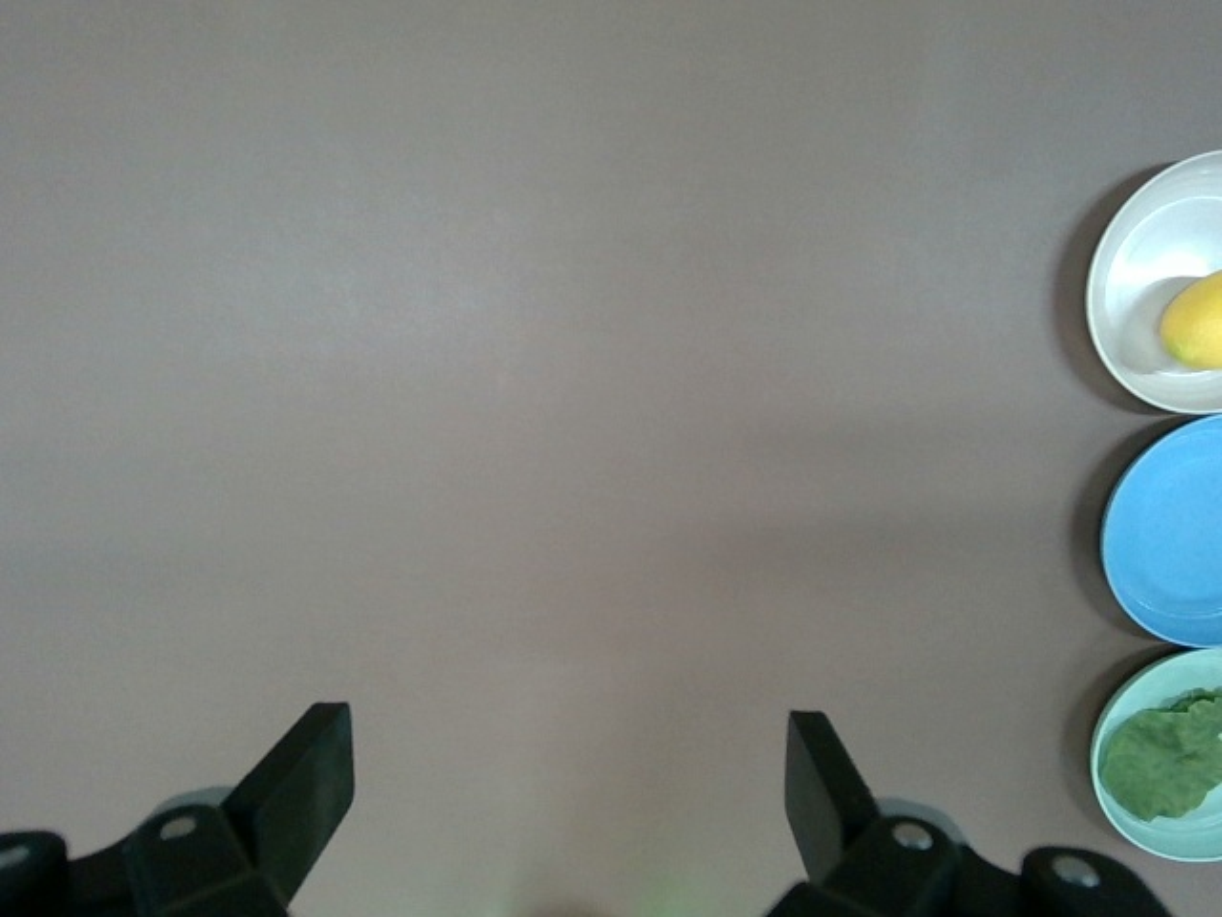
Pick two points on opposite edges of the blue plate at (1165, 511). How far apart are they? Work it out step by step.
Actual span ≈ 16.6 cm
Edges: (1161, 440), (1161, 637)
Span in the image = 637 - 440 = 197 px
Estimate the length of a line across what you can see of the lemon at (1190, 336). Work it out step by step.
Actual span ≈ 6.0 cm
Edges: (1190, 285), (1190, 365)
Span in the image = 365 - 285 = 80 px
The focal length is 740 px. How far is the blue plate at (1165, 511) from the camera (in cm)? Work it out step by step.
Distance = focal length × actual span / span in the image = 740 × 16.6 / 197 = 62.4 cm
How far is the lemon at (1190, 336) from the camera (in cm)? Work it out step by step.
Distance = focal length × actual span / span in the image = 740 × 6.0 / 80 = 55.5 cm
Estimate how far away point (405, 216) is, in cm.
58.4
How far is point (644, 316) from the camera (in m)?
0.595
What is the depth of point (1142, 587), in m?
0.618
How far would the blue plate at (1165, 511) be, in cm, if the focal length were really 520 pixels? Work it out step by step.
Distance = focal length × actual span / span in the image = 520 × 16.6 / 197 = 43.8 cm
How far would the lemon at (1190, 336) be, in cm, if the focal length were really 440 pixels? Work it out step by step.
Distance = focal length × actual span / span in the image = 440 × 6.0 / 80 = 33.0 cm
